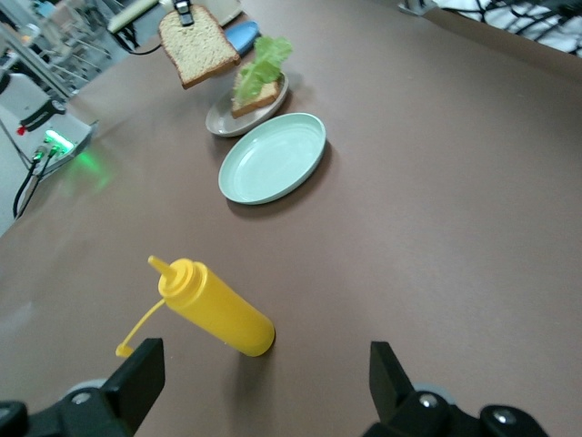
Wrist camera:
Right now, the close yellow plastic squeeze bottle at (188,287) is 6.0 inches from the gripper tips.
